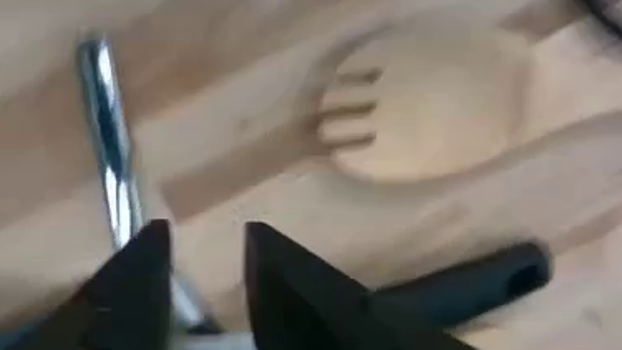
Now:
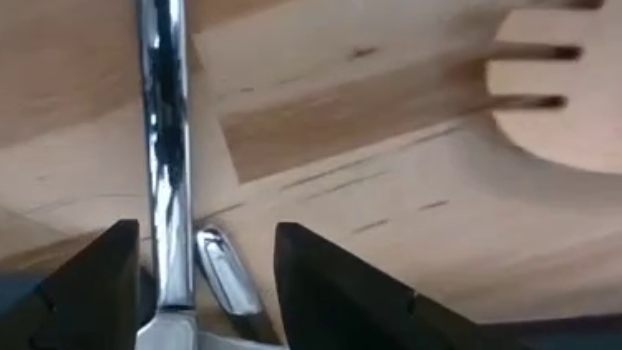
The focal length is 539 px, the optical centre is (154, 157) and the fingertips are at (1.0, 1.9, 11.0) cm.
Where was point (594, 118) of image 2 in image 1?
[391, 146]
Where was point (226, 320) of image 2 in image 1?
[185, 330]
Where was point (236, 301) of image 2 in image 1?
[188, 312]
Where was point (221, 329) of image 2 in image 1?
[180, 337]
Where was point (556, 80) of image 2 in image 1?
[363, 126]
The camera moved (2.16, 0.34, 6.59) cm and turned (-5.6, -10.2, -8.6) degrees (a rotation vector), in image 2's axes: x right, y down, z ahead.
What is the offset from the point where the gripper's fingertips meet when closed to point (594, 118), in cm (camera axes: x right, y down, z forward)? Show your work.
In image 1: (391, 146)
Lens distortion: small
With the camera's turn undone = (391, 146) rotated by (5.6, 10.2, 8.6) degrees = (521, 136)
Disparity in x = 521 − 594 = -73 px
Pixels from centre = 521 − 154 = 367 px
Depth = (focal length × move right − pixels from centre × move ahead) / disparity = (539 × 2.16 − 367 × 6.59) / (-73) = (1164.24 − 2418.53) / (-73) = -1254.29 / (-73) = 17.2 cm
Right of the camera ≈ 14.2 cm
Down from the camera ≈ -1.3 cm
From the fingertips = (right, down, depth) − fingertips = (14.2, -1.3, 17.2) − (1.0, 1.9, 11.0) = (13.2, -3.2, 6.2) cm
Would the fingertips close on that exact spot? no
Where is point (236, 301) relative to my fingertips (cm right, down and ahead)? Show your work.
In image 1: (188, 312)
Lens distortion: small
With the camera's turn undone = (188, 312) rotated by (5.6, 10.2, 8.6) degrees = (264, 270)
Disparity in y = 270 − 301 = -31 px
Pixels from centre = 270 − 157 = 113 px
Depth = (focal length × move down − pixels from centre × move ahead) / disparity = (539 × 0.34 − 113 × 6.59) / (-31) = (183.26 − 744.67) / (-31) = -561.41 / (-31) = 18.1 cm
Right of the camera = (x − centre x) × depth / focal length = (236 − 154) × 18.1 / 539 = 2.8 cm
Down from the camera = (y − centre y) × depth / focal length = (301 − 157) × 18.1 / 539 = 4.8 cm
From the fingertips = (right, down, depth) − fingertips = (2.8, 4.8, 18.1) − (1.0, 1.9, 11.0) = (1.8, 2.9, 7.1) cm
Would the fingertips close on that exact spot? no
